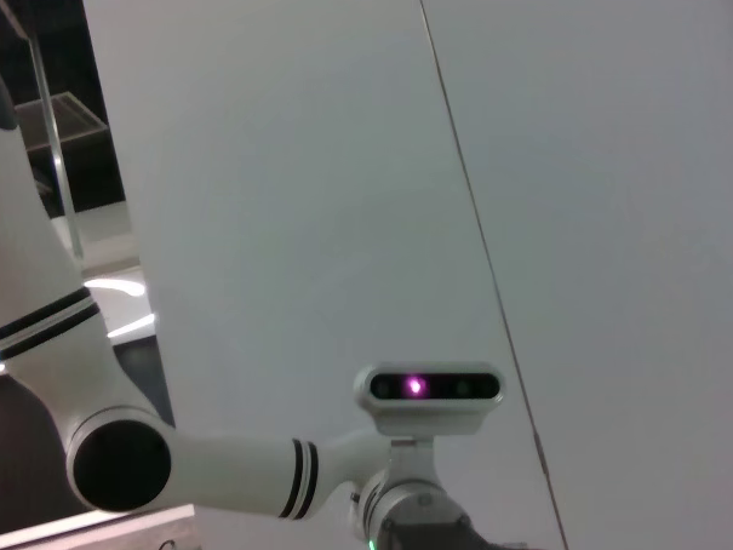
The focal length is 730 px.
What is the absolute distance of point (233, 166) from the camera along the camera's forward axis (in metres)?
0.811

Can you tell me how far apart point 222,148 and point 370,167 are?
6.48 inches

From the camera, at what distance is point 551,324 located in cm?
76.6

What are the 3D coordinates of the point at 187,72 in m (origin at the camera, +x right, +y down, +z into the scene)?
(-0.199, -0.226, 0.827)

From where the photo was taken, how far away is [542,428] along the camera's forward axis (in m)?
0.755

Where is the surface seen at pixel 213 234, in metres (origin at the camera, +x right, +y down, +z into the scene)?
(-0.166, -0.044, 0.802)

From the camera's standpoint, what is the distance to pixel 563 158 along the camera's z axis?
78.7 centimetres

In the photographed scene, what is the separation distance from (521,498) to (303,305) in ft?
0.987

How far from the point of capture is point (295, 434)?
2.513 ft

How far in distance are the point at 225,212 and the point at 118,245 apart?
3729 mm

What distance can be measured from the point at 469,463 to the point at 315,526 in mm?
171

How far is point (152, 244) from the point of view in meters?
0.802

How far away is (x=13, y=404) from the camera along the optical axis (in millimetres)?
3893

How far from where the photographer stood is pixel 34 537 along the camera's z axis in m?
3.789

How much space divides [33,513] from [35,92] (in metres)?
2.200

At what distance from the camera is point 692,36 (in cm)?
79.8

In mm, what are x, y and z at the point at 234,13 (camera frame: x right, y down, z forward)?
(-147, -292, 832)

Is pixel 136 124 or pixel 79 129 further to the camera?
pixel 79 129

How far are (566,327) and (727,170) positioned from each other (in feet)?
0.787

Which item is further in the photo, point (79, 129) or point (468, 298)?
point (79, 129)

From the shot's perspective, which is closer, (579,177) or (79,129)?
(579,177)
